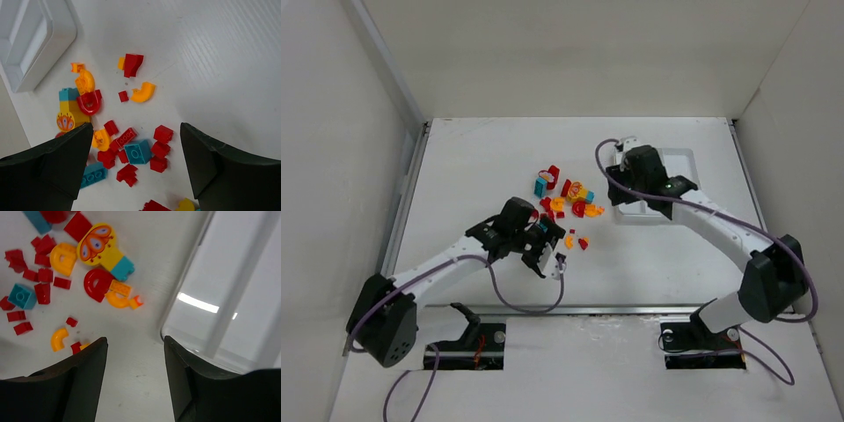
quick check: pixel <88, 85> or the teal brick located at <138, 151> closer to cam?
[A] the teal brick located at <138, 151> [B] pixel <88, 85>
[A] the teal brick located at <138, 151>
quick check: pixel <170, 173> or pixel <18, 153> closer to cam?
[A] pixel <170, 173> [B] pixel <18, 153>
[B] pixel <18, 153>
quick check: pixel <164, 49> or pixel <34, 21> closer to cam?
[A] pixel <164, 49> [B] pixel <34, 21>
[A] pixel <164, 49>
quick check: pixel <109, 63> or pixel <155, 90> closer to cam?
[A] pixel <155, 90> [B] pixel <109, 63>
[A] pixel <155, 90>
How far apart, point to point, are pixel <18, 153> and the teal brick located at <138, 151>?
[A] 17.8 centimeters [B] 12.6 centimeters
[A] 17.8 centimeters
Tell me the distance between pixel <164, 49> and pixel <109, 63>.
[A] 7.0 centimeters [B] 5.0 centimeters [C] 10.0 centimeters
[C] 10.0 centimeters
